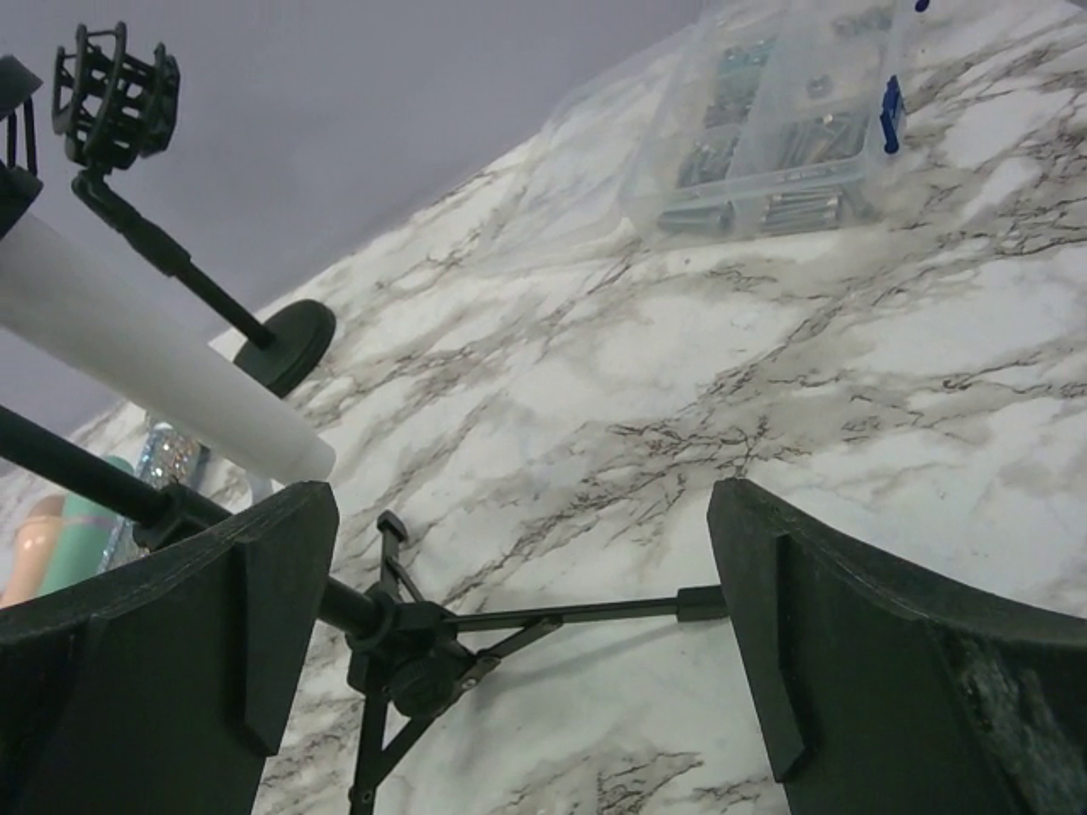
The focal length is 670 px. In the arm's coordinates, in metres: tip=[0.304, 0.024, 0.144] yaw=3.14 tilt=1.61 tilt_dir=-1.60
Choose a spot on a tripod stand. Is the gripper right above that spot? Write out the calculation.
Tripod stand: at (410, 661)
Where the gripper would land: (723, 689)
Error right in the picture ≈ -0.092 m
Error up in the picture ≈ 0.009 m
Picture right, in the arm's axes = (cos(yaw), sin(yaw)) = (cos(3.14), sin(3.14)) = (-1.000, 0.002)
Picture up, in the arm's axes = (-sin(yaw), cos(yaw)) = (-0.002, -1.000)
Move = error right × picture right + error up × picture up = -0.092 × (-1.000, 0.002) + 0.009 × (-0.002, -1.000) = (0.092, -0.009) m
Goal = tip + move = (0.304, 0.024) + (0.092, -0.009) = (0.396, 0.015) m
Length of the move = √(0.092² + (-0.009)²) = 0.092 m
Lined up (within 0.02 m)? 0.092 ≥ 0.02, so no
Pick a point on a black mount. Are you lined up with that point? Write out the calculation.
Black mount: at (114, 101)
Where the gripper would land: (723, 689)
Error right in the picture ≈ -0.256 m
Error up in the picture ≈ 0.347 m
Picture right, in the arm's axes = (cos(yaw), sin(yaw)) = (cos(3.14), sin(3.14)) = (-1.000, 0.002)
Picture up, in the arm's axes = (-sin(yaw), cos(yaw)) = (-0.002, -1.000)
Move = error right × picture right + error up × picture up = -0.256 × (-1.000, 0.002) + 0.347 × (-0.002, -1.000) = (0.255, -0.348) m
Goal = tip + move = (0.304, 0.024) + (0.255, -0.348) = (0.559, -0.324) m
Length of the move = √(0.255² + (-0.348)²) = 0.431 m
Lined up (within 0.02 m)? 0.431 ≥ 0.02, so no
